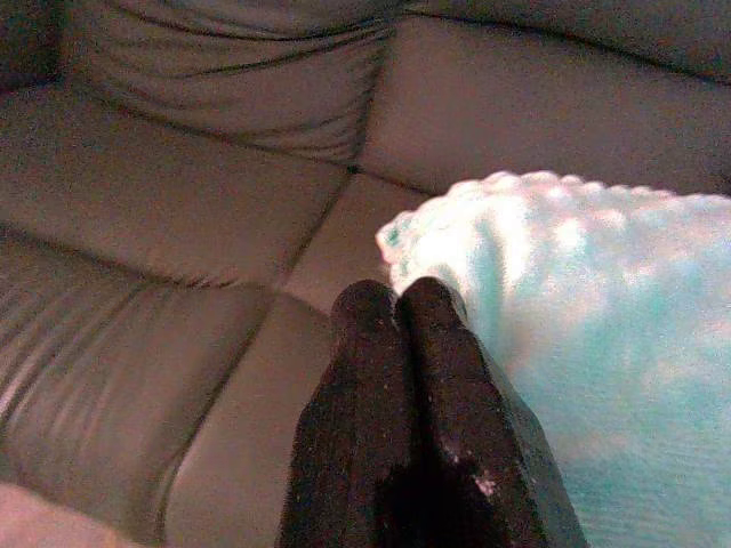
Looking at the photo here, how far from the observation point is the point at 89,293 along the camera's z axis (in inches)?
21.15

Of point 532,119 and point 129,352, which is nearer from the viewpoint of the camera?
point 129,352

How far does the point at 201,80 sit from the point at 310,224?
0.296 m

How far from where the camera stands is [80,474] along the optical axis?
0.447 meters

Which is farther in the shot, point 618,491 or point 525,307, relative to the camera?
point 525,307

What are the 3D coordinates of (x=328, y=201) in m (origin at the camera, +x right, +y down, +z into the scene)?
(-0.064, -0.109, 0.710)

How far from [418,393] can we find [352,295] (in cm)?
2.8

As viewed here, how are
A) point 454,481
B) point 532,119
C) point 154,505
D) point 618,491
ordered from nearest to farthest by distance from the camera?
1. point 454,481
2. point 618,491
3. point 154,505
4. point 532,119

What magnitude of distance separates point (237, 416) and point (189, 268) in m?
0.216

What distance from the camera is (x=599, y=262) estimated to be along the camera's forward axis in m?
0.115

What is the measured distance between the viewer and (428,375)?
0.067 metres

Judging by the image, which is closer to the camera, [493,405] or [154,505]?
[493,405]

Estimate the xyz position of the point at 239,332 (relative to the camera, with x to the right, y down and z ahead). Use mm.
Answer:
(-149, 68, 528)

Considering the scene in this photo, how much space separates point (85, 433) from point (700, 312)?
509 mm

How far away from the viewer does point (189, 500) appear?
1.435ft

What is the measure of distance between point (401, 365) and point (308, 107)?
730 millimetres

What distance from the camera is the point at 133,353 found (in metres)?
0.487

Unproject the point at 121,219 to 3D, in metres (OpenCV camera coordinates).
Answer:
(-0.330, -0.071, 0.611)

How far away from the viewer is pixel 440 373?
6.6 cm

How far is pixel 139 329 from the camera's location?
51.0cm

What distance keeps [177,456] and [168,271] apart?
23.9 cm

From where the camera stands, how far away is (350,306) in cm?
8.3

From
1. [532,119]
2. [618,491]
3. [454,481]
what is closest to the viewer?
[454,481]
